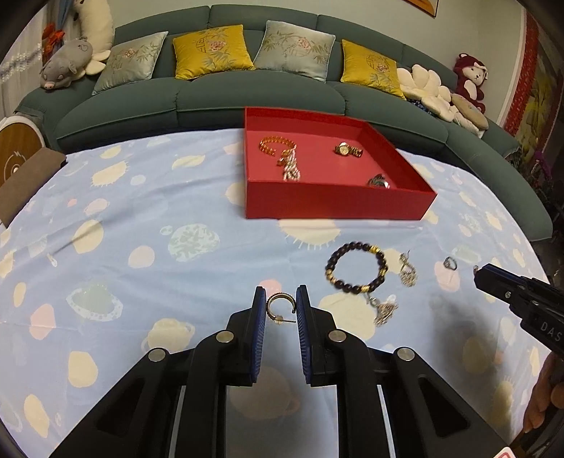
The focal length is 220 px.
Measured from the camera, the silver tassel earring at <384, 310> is 0.175 meters away.
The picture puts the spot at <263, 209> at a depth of 0.221 meters.
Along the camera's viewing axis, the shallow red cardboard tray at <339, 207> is 0.232 meters out.
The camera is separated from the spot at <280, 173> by 0.296 meters.
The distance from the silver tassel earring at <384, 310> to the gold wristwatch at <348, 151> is 0.286 meters.
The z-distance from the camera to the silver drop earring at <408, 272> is 0.207 meters.
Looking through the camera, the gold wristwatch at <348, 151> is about 0.368 meters away.
